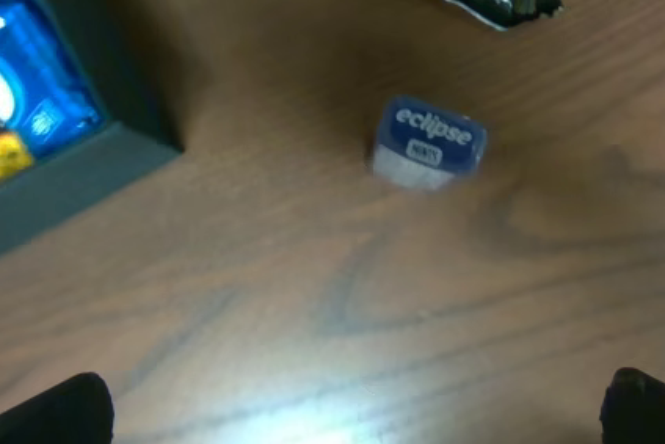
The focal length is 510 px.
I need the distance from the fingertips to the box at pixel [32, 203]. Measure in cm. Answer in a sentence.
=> That's about 18 centimeters.
